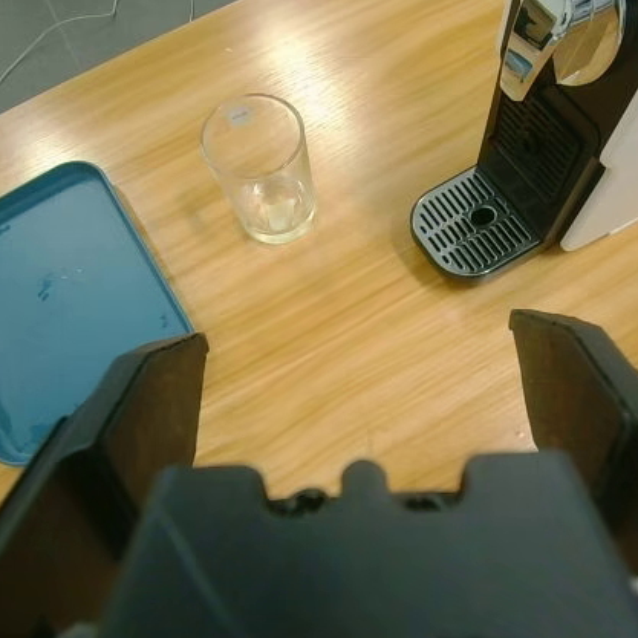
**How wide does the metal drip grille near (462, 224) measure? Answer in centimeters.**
roughly 7.2 centimetres

